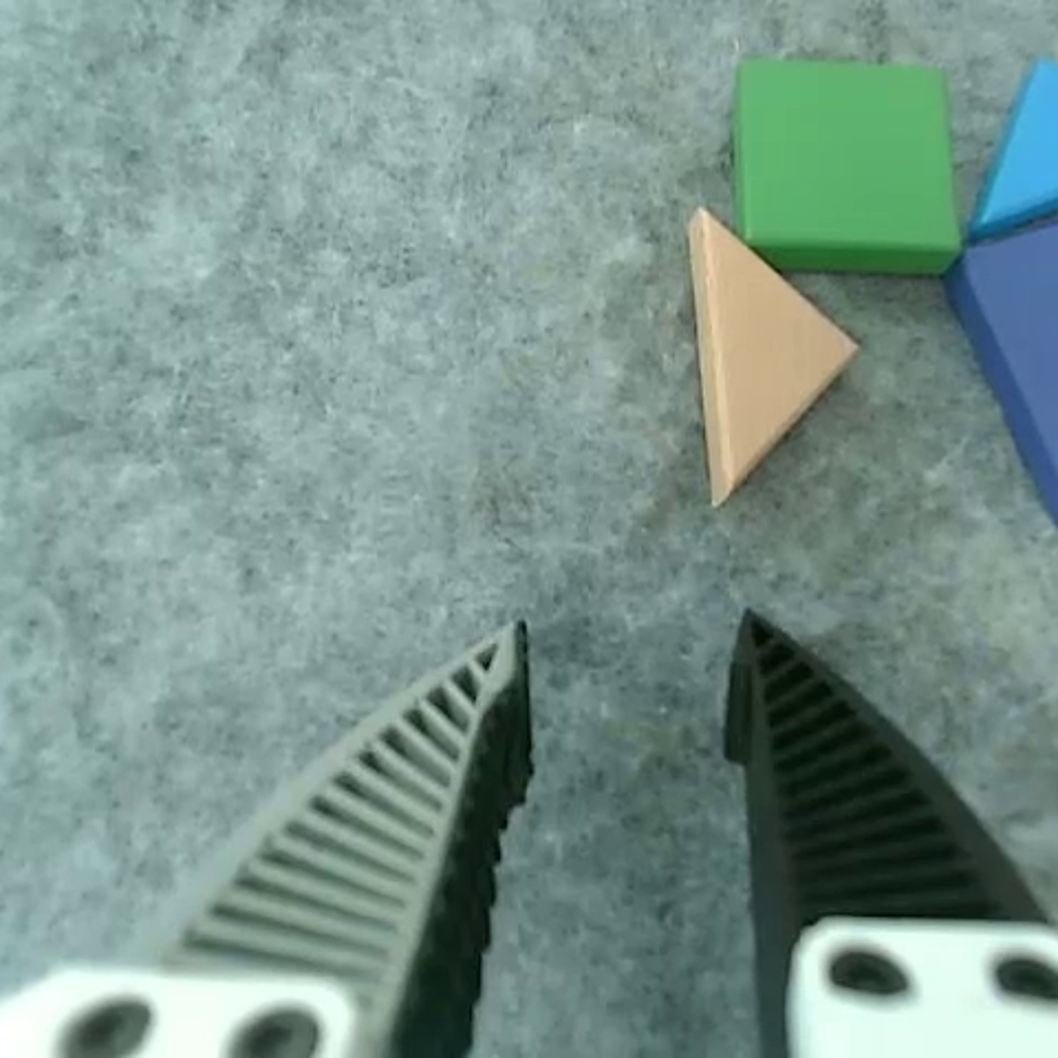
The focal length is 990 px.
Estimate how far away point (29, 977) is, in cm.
13.1
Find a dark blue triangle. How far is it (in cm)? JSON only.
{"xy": [1054, 303], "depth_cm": 16.2}
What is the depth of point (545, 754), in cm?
14.5
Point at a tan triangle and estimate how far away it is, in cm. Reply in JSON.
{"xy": [770, 351], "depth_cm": 15.3}
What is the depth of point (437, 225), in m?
0.163
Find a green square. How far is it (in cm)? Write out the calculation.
Location: (845, 175)
Edge pixels: (737, 163), (951, 170)
Apparent size = √((951 − 737)² + (170 − 163)²) = 214 px
Actual size ≈ 3.5 cm
Distance = focal length × actual size ÷ apparent size = 990 × 3.5 ÷ 214 = 16.2 cm
